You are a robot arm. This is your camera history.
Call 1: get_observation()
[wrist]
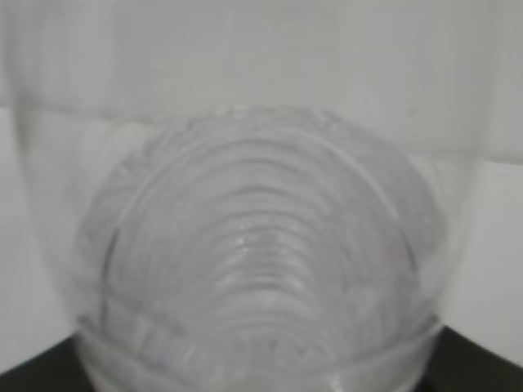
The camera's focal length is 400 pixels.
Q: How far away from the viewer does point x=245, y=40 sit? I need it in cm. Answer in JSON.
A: {"estimate_cm": 40.2}
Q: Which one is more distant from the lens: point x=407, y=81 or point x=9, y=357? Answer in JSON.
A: {"estimate": "point x=407, y=81"}
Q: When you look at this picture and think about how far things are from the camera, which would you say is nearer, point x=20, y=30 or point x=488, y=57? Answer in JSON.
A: {"estimate": "point x=488, y=57"}
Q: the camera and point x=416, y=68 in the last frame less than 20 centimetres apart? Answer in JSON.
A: {"estimate": false}
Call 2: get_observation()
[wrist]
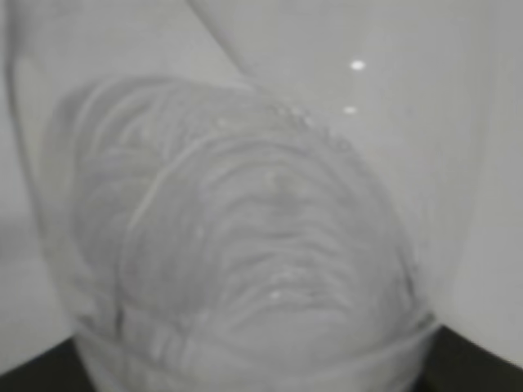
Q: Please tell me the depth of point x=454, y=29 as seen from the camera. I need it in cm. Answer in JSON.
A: {"estimate_cm": 35.2}
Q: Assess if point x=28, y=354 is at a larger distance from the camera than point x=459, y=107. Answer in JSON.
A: {"estimate": false}
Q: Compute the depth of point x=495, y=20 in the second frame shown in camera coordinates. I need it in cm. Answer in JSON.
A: {"estimate_cm": 33.9}
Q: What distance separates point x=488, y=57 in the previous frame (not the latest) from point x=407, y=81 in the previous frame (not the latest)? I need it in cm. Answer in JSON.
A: {"estimate_cm": 6.7}
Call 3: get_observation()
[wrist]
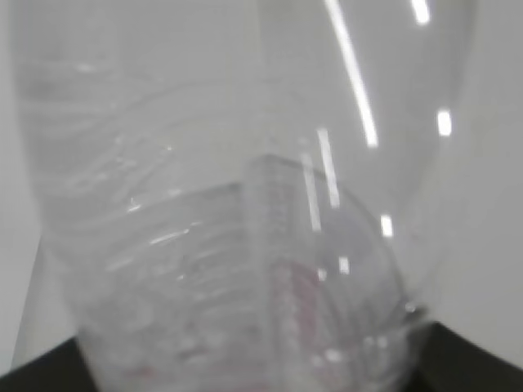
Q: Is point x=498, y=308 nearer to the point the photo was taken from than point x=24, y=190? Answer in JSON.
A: {"estimate": true}
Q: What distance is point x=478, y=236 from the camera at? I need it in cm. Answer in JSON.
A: {"estimate_cm": 37.8}
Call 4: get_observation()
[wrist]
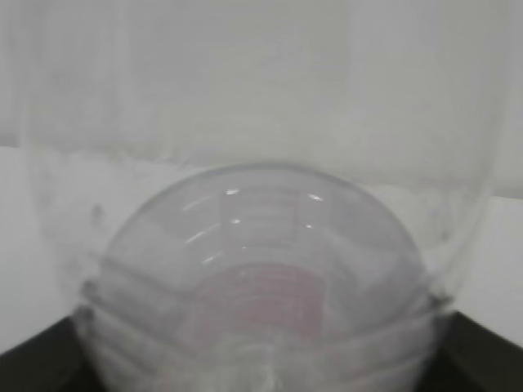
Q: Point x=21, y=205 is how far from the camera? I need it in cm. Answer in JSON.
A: {"estimate_cm": 28.9}
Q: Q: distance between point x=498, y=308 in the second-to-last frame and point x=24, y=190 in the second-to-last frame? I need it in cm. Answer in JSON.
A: {"estimate_cm": 49.8}
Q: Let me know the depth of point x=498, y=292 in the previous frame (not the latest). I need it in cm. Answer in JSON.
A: {"estimate_cm": 36.0}
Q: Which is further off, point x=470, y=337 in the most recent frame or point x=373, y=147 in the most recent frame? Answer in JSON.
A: {"estimate": "point x=373, y=147 in the most recent frame"}
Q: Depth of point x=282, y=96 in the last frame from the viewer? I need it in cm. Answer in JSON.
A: {"estimate_cm": 29.5}
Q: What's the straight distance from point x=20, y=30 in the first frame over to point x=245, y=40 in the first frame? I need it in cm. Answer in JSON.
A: {"estimate_cm": 26.6}
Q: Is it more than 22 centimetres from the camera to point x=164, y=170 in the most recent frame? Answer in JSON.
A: {"estimate": true}
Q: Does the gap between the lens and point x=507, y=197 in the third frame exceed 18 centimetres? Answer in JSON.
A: {"estimate": true}
